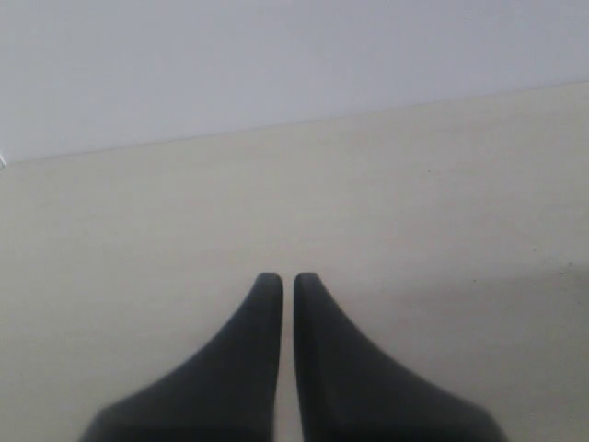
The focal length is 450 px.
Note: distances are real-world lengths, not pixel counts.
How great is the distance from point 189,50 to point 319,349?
57.9 cm

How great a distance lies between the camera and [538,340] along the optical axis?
308mm

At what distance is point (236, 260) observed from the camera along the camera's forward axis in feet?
1.40

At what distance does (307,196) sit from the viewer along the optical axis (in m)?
0.50

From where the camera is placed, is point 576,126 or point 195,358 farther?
point 576,126

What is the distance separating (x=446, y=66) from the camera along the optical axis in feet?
2.05

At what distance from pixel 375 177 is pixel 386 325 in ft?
0.71

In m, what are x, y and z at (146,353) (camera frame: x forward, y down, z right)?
(0.349, 0.117, -0.112)

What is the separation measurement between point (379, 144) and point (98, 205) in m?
0.36

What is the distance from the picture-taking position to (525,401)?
0.27 meters

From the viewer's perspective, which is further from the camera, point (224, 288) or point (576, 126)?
point (576, 126)

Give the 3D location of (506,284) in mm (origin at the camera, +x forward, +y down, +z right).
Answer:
(354, 65, 166)

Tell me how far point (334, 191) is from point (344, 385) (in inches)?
17.47

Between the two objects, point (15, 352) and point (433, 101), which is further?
point (433, 101)

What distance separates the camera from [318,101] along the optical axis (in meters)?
0.65

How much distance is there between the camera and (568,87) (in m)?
0.64

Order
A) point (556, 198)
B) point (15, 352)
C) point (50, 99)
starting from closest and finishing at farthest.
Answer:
point (15, 352)
point (556, 198)
point (50, 99)

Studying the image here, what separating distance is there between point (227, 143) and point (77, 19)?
0.778ft

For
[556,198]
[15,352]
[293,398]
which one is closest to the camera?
[293,398]

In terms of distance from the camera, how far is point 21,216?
21.72 inches

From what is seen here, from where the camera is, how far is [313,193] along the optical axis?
1.655ft

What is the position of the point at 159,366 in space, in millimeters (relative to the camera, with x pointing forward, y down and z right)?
(336, 122, -98)
